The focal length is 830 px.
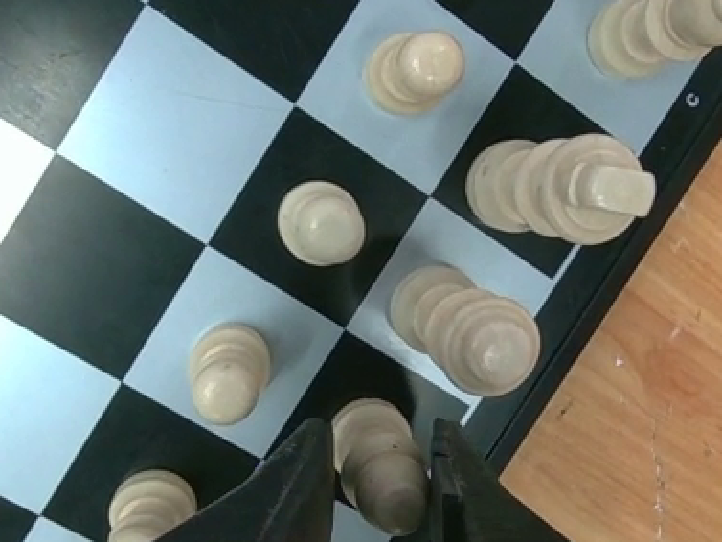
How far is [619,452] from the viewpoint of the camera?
19.6 cm

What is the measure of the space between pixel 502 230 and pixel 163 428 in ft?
0.259

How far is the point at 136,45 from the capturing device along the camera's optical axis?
0.156 metres

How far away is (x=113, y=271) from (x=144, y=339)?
14 mm

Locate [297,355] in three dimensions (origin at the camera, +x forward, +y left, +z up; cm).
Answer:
(16.6, 1.2, -1.7)

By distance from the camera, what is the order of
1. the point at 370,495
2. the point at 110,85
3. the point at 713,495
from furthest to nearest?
the point at 713,495
the point at 110,85
the point at 370,495

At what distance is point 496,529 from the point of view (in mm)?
90

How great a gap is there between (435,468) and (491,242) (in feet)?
0.200

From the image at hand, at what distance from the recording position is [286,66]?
16.0cm

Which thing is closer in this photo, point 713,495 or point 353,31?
point 353,31

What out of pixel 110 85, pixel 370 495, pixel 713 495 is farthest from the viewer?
pixel 713 495

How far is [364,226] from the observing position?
0.151 meters

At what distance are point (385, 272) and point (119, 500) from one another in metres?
0.068

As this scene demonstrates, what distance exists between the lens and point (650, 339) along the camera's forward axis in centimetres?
19.4

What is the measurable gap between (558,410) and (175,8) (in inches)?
4.72

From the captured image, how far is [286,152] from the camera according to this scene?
16.2cm

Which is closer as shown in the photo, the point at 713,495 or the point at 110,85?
the point at 110,85

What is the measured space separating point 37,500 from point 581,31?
0.143m

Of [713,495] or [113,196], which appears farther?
[713,495]

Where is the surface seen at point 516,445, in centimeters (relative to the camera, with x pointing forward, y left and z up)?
(17.5, -3.4, -3.8)

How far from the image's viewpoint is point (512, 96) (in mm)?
166

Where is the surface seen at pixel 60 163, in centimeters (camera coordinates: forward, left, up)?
(15.7, 5.5, 1.9)

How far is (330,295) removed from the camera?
166mm
